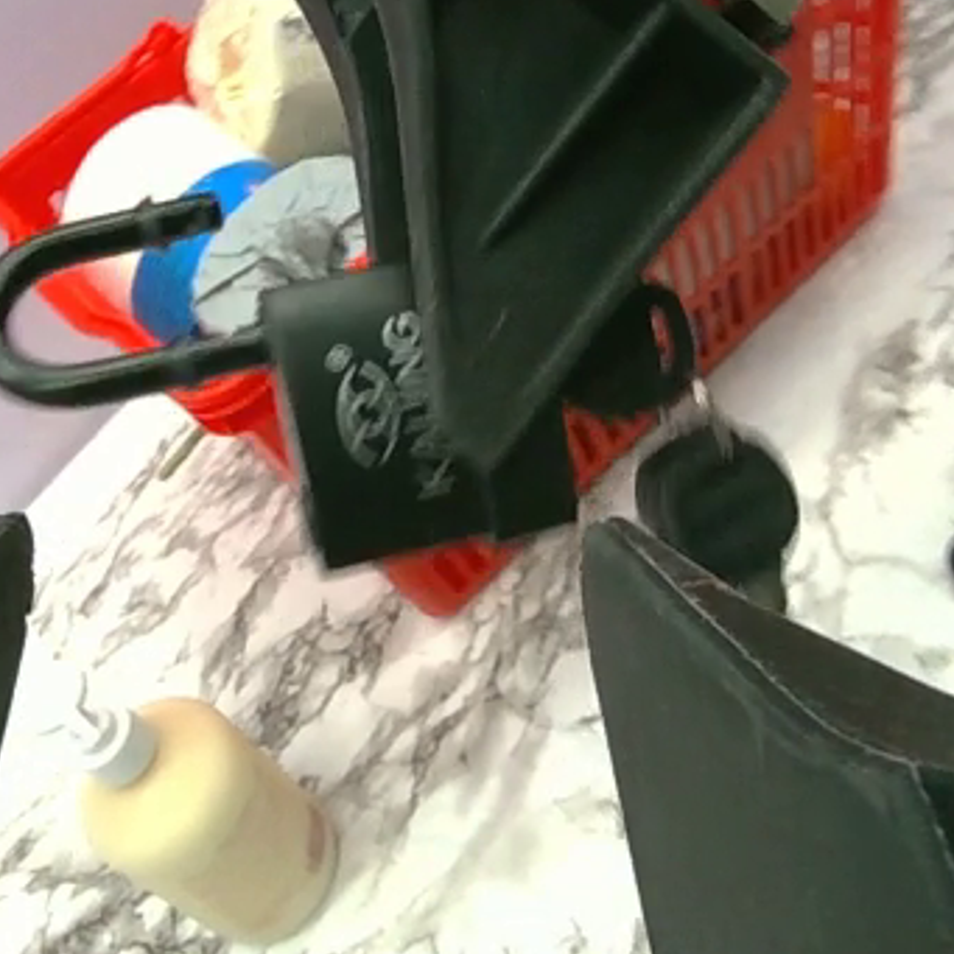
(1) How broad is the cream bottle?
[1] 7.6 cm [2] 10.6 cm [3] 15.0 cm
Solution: [1]
